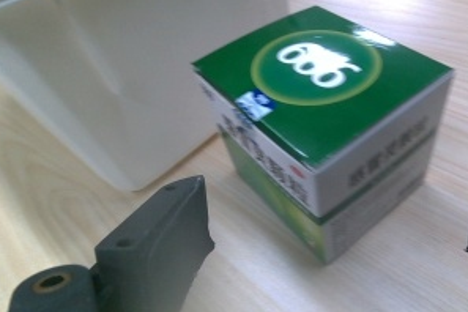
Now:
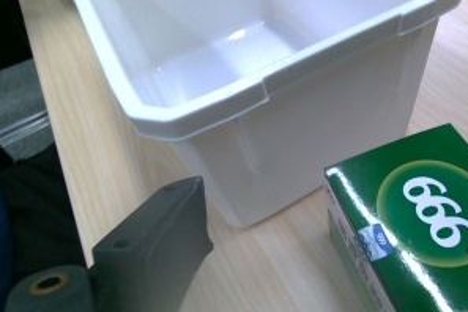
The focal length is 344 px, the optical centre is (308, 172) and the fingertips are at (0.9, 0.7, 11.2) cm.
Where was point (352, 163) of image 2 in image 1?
[221, 52]
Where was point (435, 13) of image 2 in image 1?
out of view
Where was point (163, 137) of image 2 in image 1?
out of view
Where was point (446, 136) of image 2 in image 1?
[315, 14]
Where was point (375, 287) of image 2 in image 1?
[269, 150]
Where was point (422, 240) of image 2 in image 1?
[305, 88]
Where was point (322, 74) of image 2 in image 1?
out of view
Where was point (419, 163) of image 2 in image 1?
[292, 35]
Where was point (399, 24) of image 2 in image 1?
out of view
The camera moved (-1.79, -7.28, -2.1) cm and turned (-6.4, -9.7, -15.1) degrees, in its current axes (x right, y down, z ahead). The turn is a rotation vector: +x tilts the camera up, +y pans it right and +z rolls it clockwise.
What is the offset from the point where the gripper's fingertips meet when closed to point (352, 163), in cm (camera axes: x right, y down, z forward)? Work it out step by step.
Same point in image 1: (221, 52)
Lens distortion: small
With the camera's turn undone = (221, 52) rotated by (6.4, 9.7, 15.1) degrees = (318, -1)
Disparity in y = -1 - 163 = -164 px
Pixels from centre = -1 - 172 = -173 px
Depth = (focal length * move down - pixels from centre * move ahead) / disparity = (344 * (-7.28) - (-173) * (-2.1)) / (-164) = (-2504.32 - 363.3) / (-164) = -2867.62 / (-164) = 17.5 cm
Right of the camera = (x - centre x) * depth / focal length = (352 - 308) * 17.5 / 344 = 2.2 cm
Down from the camera = (y - centre y) * depth / focal length = (163 - 172) * 17.5 / 344 = -0.5 cm
Offset = (right, down, depth) - fingertips = (2.2, -0.5, 17.5) - (0.9, 0.7, 11.2) = (1.3, -1.2, 6.3) cm
Between the fingers? no
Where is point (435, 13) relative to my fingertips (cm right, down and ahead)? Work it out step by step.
Same point in image 1: out of view, so can't triangulate
Depth ~ 17.0 cm
Right of the camera ~ 6.4 cm
Down from the camera ~ -8.0 cm
Offset = (right, down, depth) - fingertips = (6.4, -8.0, 17.0) - (0.9, 0.7, 11.2) = (5.5, -8.7, 5.8) cm
Between the fingers? no
